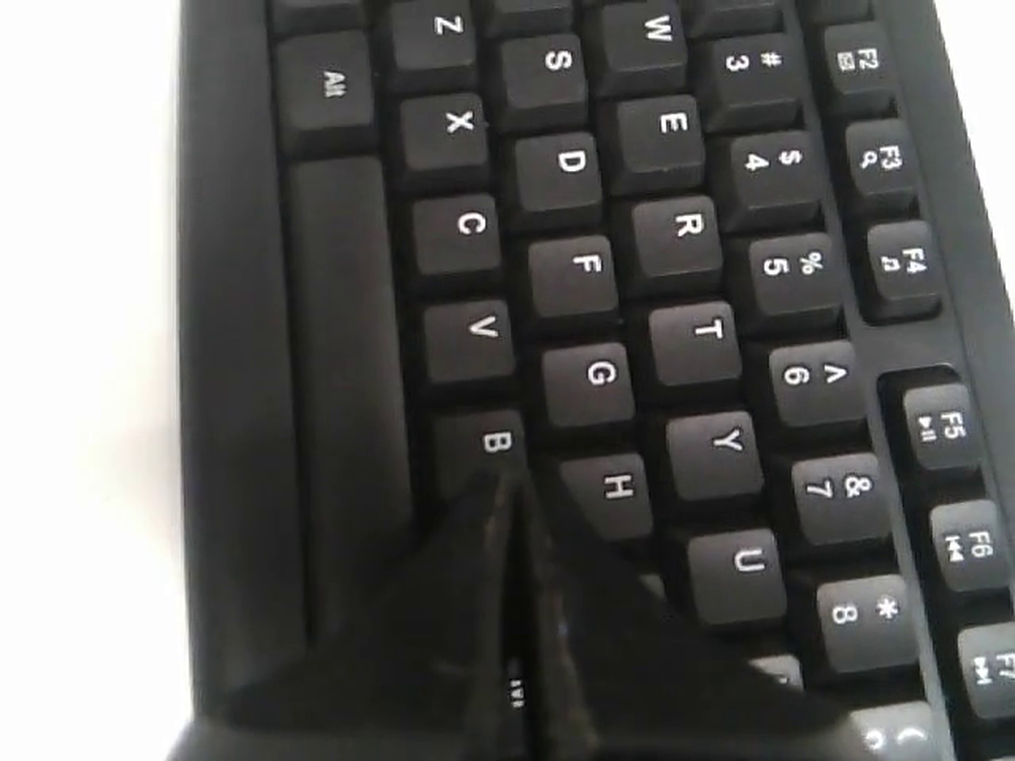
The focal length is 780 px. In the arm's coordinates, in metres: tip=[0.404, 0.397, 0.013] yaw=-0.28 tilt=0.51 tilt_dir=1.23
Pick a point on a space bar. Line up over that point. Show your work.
Space bar: pixel (351, 405)
Where the gripper would land: (515, 564)
Offset right in the image ≈ -0.027 m
Offset up in the image ≈ 0.025 m
Image right, in the arm's axes = (cos(yaw), sin(yaw)) = (cos(-0.28), sin(-0.28)) = (0.961, -0.276)
Image up, in the arm's axes = (-sin(yaw), cos(yaw)) = (0.276, 0.961)
Move = offset right × image right + offset up × image up = -0.027 × (0.961, -0.276) + 0.025 × (0.276, 0.961) = (-0.019, 0.031) m
New position = tip + move = (0.404, 0.397) + (-0.019, 0.031) = (0.385, 0.428) m
Distance to move = √((-0.019)² + 0.031²) = 0.036 m
Lined up before the move (within 0.02 m)? 0.036 ≥ 0.02, so no
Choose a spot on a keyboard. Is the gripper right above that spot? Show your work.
Keyboard: pixel (654, 252)
Where the gripper would land: (515, 564)
Offset right in the image ≈ 0.024 m
Offset up in the image ≈ 0.052 m
Image right, in the arm's axes = (cos(yaw), sin(yaw)) = (cos(-0.28), sin(-0.28)) = (0.961, -0.276)
Image up, in the arm's axes = (-sin(yaw), cos(yaw)) = (0.276, 0.961)
Move = offset right × image right + offset up × image up = 0.024 × (0.961, -0.276) + 0.052 × (0.276, 0.961) = (0.037, 0.043) m
New position = tip + move = (0.404, 0.397) + (0.037, 0.043) = (0.441, 0.440) m
Distance to move = √(0.037² + 0.043²) = 0.057 m
Lined up (within 0.02 m)? 0.057 ≥ 0.02, so no
